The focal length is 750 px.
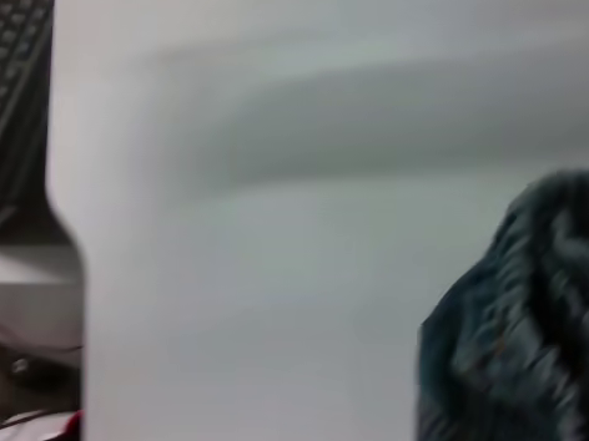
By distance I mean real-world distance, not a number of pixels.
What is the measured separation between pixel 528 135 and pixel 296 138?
0.112 m

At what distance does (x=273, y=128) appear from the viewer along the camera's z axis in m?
0.382

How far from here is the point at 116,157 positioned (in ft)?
1.315

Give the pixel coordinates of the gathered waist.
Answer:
[567, 330]

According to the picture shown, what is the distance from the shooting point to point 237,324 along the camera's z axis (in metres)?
0.349

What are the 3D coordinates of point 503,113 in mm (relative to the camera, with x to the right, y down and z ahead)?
(99, -50, 353)

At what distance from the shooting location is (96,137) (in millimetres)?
409

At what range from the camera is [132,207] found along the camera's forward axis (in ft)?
1.270

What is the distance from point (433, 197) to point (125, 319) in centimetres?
15.7

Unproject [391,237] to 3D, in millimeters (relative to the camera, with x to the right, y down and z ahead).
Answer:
(44, 8, 344)

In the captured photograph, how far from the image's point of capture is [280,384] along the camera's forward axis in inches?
13.11

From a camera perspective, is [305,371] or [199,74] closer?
[305,371]

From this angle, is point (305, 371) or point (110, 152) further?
point (110, 152)

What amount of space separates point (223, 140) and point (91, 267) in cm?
9.1

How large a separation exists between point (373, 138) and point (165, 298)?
0.126m

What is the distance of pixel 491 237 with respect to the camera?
12.98 inches

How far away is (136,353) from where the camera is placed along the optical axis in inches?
14.07
